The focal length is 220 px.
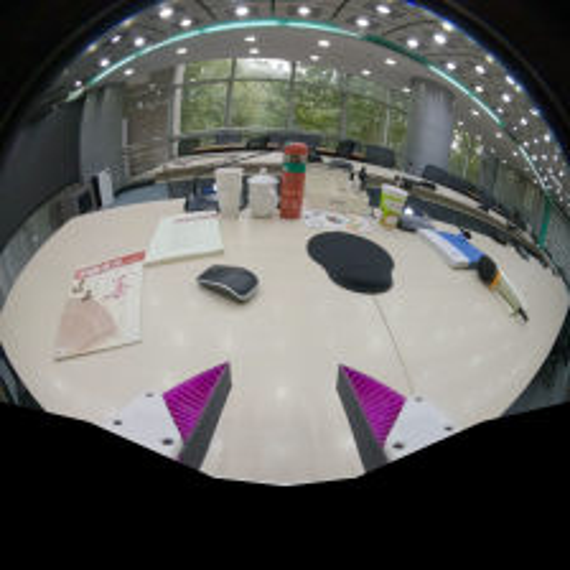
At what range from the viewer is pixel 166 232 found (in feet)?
1.680

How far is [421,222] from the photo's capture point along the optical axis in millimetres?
676

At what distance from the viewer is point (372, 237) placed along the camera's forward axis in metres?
0.589

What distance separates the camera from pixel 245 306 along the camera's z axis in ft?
1.142

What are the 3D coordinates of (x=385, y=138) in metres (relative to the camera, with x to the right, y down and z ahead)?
(2.709, -3.936, 4.589)

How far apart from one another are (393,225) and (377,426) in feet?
2.221

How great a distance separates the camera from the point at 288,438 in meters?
0.194

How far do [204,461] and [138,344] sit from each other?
0.192m

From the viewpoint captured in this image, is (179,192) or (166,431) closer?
(166,431)

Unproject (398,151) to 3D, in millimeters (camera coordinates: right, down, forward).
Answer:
(3113, -3662, 4723)

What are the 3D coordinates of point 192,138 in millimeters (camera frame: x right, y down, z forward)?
(-2206, -3448, 4082)

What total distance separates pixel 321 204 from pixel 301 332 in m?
0.519

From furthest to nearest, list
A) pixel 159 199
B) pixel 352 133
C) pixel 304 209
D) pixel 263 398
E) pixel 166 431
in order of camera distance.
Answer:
pixel 352 133 → pixel 159 199 → pixel 304 209 → pixel 263 398 → pixel 166 431

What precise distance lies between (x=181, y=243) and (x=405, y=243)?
0.615m

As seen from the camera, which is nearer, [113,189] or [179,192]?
[179,192]

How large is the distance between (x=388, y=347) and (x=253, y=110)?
5.565 metres

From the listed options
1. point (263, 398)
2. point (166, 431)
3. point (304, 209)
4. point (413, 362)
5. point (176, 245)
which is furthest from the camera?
point (304, 209)

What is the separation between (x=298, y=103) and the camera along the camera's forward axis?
392.1 centimetres

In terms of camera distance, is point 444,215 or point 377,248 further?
point 444,215

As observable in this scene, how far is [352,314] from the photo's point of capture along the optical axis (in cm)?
35.0

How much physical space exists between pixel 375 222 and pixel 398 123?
20.005 feet

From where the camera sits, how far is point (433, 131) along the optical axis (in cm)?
261.9

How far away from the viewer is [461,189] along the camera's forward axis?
302.1 cm
